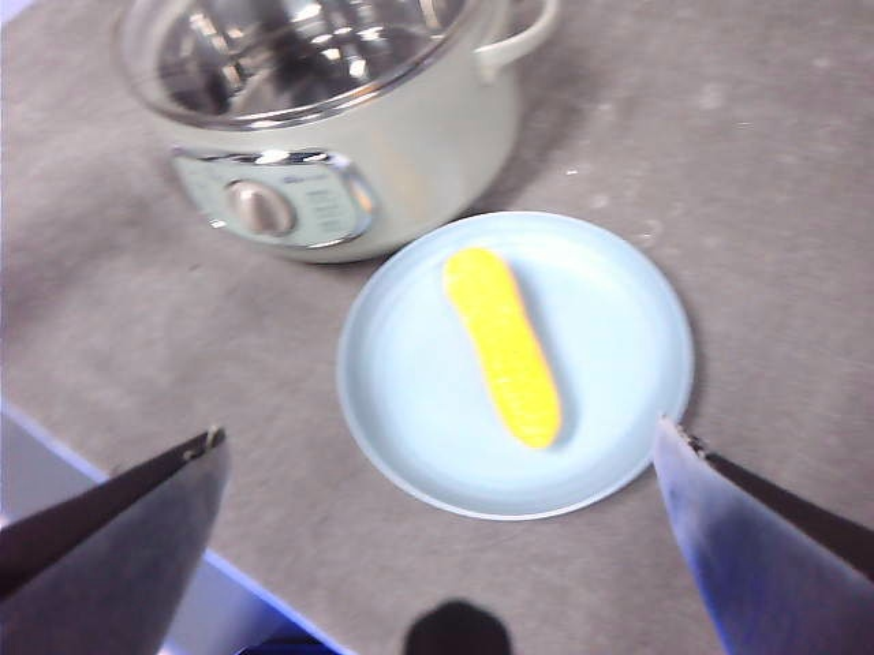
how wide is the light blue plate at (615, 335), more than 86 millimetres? Yep.
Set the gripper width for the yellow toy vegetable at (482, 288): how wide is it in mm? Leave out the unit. 34
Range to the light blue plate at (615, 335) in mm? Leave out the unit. 367
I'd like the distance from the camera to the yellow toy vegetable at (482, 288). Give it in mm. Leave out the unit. 359
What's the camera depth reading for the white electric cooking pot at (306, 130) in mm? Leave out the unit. 325
